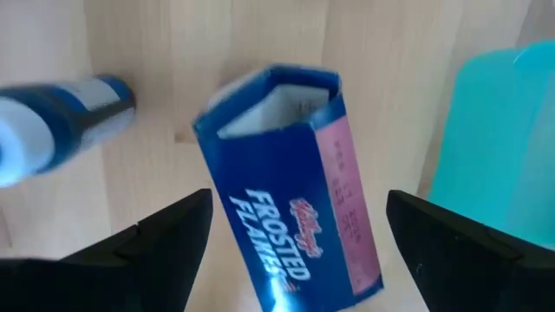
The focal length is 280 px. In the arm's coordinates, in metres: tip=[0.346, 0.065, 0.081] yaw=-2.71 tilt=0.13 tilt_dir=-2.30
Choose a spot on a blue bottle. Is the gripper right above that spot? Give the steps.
Blue bottle: pixel (61, 109)
Going straight down, the gripper lands at: (303, 201)
Offset right in the picture ≈ -0.091 m
Offset up in the picture ≈ 0.033 m
Picture right, in the arm's axes = (cos(yaw), sin(yaw)) = (cos(-2.71), sin(-2.71)) = (-0.908, -0.418)
Picture up, in the arm's axes = (-sin(yaw), cos(yaw)) = (0.418, -0.908)
Move = offset right × picture right + offset up × picture up = -0.091 × (-0.908, -0.418) + 0.033 × (0.418, -0.908) = (0.096, 0.008) m
Goal = tip + move = (0.346, 0.065) + (0.096, 0.008) = (0.442, 0.073) m
Distance to move = √(0.096² + 0.008²) = 0.096 m
Lined up (within 0.02 m)? 0.096 ≥ 0.02, so no
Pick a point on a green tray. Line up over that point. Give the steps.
Green tray: pixel (493, 138)
Going straight down, the gripper lands at: (303, 201)
Offset right in the picture ≈ 0.127 m
Offset up in the picture ≈ 0.010 m
Picture right, in the arm's axes = (cos(yaw), sin(yaw)) = (cos(-2.71), sin(-2.71)) = (-0.908, -0.418)
Picture up, in the arm's axes = (-sin(yaw), cos(yaw)) = (0.418, -0.908)
Move = offset right × picture right + offset up × picture up = 0.127 × (-0.908, -0.418) + 0.010 × (0.418, -0.908) = (-0.111, -0.062) m
Goal = tip + move = (0.346, 0.065) + (-0.111, -0.062) = (0.235, 0.003) m
Distance to move = √((-0.111)² + (-0.062)²) = 0.127 m
Already lined up (within 0.02 m)? 0.127 ≥ 0.02, so no
